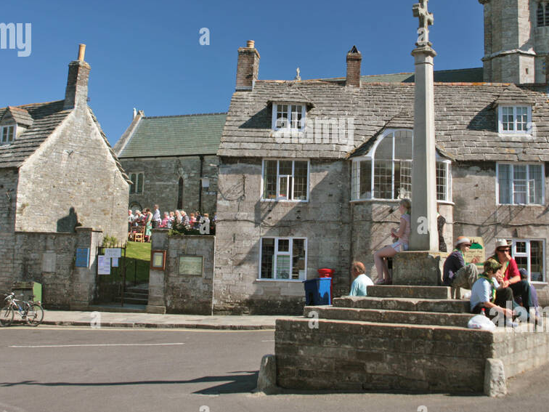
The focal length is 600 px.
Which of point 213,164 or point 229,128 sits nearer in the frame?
point 229,128

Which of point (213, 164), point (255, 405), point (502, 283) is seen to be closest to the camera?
point (255, 405)

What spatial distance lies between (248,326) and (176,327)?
251 centimetres

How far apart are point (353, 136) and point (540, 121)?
25.4 feet

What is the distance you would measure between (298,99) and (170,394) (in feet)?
54.9

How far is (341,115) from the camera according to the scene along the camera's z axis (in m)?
25.0

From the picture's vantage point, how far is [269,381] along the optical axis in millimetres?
9825

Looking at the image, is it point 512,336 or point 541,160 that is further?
point 541,160

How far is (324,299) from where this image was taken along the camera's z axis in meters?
13.0

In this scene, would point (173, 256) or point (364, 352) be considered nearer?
point (364, 352)

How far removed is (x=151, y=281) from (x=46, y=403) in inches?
575

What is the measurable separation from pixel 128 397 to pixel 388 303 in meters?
4.54

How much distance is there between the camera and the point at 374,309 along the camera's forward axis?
35.0ft

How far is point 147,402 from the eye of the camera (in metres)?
9.24

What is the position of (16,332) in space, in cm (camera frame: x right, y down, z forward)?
(-804, 391, 1963)

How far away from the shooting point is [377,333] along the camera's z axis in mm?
9114

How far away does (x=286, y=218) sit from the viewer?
2343 cm

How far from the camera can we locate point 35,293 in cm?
2310

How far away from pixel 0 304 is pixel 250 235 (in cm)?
1137

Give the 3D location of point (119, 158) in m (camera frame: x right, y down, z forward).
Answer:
(-12.72, -4.01, 50.16)

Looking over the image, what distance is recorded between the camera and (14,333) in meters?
19.4

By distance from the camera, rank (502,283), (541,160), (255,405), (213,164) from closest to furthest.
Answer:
(255,405) → (502,283) → (541,160) → (213,164)

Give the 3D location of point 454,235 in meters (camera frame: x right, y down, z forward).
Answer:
(6.96, 1.14, 22.76)
